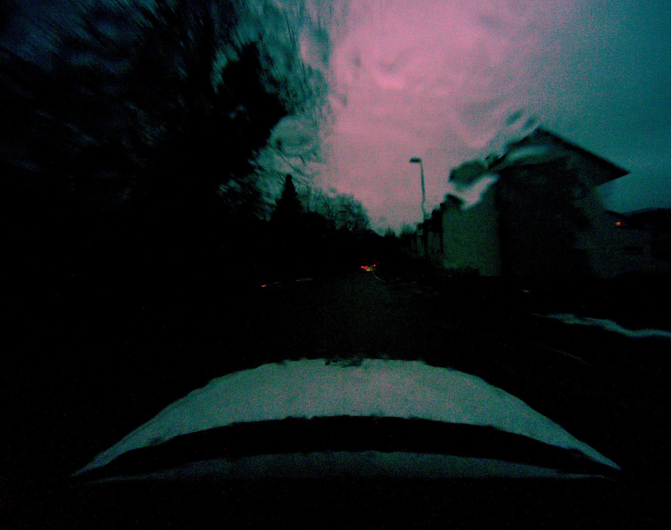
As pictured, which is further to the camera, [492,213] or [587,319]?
[492,213]

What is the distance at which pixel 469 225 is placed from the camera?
18167 millimetres

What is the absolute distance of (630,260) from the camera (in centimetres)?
1654

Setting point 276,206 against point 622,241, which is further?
point 622,241

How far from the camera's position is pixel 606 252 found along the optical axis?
1677cm

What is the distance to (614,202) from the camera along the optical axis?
1675 centimetres

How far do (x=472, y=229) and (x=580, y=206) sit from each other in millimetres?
7082

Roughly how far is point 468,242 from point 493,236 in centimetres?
173

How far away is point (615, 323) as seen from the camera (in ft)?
16.8

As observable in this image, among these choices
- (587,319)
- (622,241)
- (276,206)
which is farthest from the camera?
(622,241)

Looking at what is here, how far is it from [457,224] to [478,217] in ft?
4.79

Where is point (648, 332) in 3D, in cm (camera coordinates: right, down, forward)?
(562, 124, 458)

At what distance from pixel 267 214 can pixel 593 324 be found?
545 inches

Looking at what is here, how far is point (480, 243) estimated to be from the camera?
18007 millimetres

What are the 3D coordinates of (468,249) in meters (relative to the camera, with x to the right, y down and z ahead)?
(9.26, -0.99, 18.14)

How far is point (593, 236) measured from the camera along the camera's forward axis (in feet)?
55.6

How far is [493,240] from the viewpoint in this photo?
17.9 meters

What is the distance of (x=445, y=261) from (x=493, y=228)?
3.98 metres

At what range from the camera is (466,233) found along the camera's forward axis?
18.2 m

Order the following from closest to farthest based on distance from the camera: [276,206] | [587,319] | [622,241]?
1. [587,319]
2. [276,206]
3. [622,241]

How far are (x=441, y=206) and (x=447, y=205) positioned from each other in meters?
0.83

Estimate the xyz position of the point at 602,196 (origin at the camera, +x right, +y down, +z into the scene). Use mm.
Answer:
(17682, -4487, 16960)

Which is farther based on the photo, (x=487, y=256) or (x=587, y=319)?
(x=487, y=256)
